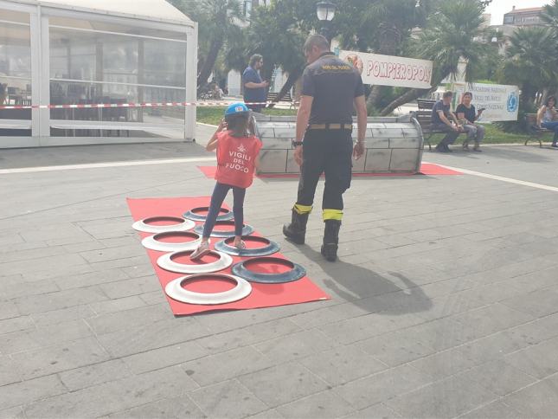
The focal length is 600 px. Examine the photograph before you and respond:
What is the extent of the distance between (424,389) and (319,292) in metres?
1.50

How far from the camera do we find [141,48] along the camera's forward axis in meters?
13.4

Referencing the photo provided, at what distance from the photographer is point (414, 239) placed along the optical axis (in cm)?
623

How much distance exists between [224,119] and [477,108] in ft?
54.2

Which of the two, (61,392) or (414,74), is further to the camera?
(414,74)

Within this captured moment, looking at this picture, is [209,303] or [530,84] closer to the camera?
[209,303]

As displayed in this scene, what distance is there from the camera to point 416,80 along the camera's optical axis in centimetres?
1912

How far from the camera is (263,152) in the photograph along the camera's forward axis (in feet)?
31.1

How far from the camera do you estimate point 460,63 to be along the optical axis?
65.2ft

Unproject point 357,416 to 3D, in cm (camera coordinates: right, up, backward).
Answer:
(38, -100, -290)

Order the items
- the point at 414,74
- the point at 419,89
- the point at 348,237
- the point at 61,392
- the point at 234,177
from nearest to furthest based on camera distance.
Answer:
the point at 61,392 < the point at 234,177 < the point at 348,237 < the point at 414,74 < the point at 419,89

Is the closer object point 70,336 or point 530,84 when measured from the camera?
point 70,336

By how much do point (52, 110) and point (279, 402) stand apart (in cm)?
1084

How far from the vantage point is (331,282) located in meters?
4.82

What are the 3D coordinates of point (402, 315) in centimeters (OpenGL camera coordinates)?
(87, -74, -421)

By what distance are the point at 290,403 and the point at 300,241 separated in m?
2.96

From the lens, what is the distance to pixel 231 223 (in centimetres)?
644

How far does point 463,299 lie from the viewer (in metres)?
4.57

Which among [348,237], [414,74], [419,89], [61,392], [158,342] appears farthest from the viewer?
[419,89]

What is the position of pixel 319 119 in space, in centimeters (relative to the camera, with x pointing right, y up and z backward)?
(36, 80, -537)

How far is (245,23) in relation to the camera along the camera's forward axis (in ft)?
117

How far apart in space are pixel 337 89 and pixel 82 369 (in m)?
3.25

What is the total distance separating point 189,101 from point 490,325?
11.1 metres
